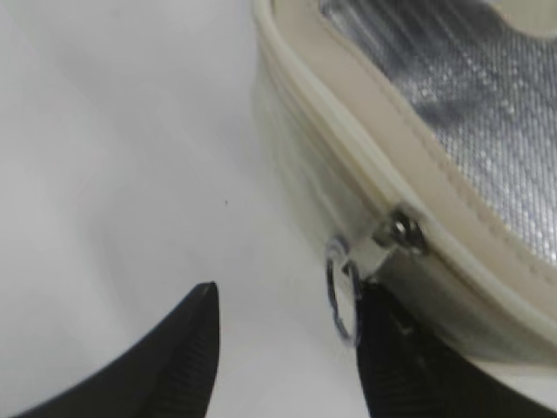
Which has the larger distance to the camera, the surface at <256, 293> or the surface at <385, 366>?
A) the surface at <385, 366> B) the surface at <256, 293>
B
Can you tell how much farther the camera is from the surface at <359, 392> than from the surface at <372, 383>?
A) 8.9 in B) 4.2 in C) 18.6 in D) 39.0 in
B
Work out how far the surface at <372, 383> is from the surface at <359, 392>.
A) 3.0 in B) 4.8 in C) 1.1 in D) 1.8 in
B
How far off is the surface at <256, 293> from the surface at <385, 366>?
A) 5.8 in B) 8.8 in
A
